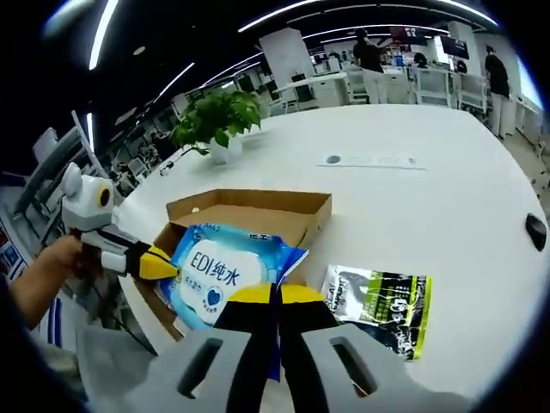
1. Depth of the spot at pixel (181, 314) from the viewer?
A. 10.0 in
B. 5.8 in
B
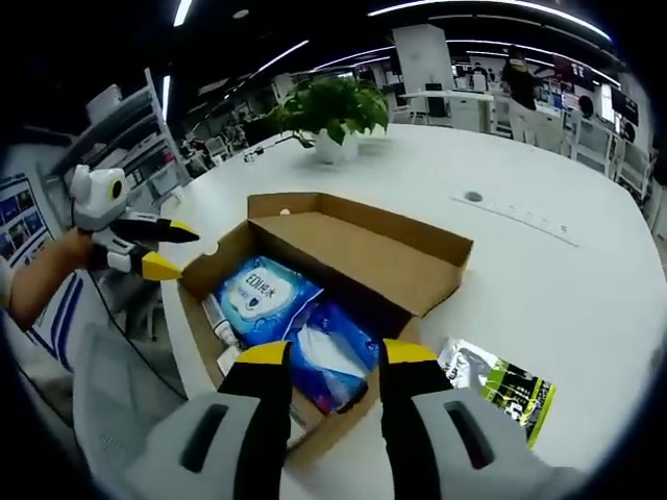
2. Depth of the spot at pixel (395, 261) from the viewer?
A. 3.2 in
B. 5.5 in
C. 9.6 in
C
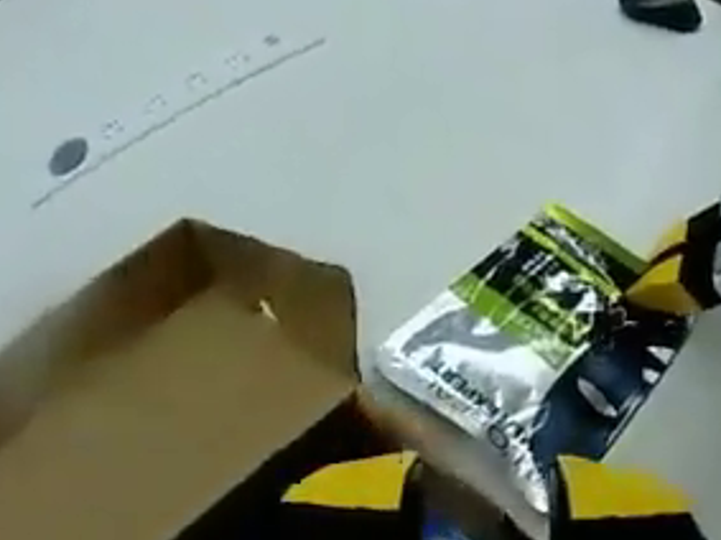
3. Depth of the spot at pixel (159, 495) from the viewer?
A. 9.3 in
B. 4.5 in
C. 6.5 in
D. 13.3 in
C
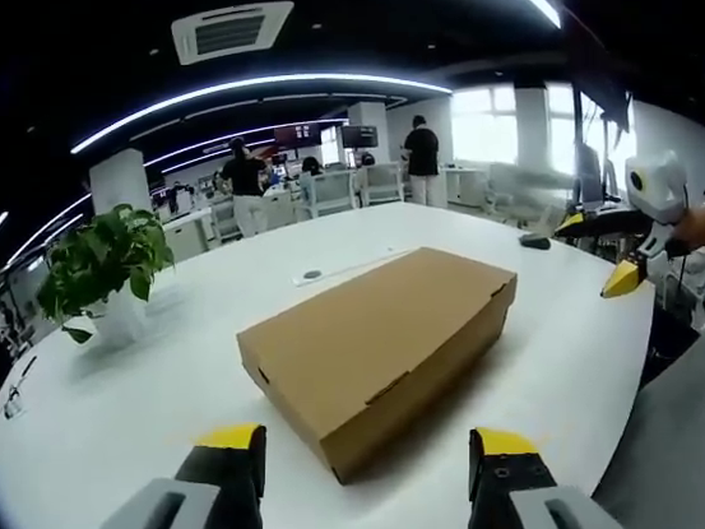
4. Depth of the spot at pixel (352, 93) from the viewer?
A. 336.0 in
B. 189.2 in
B
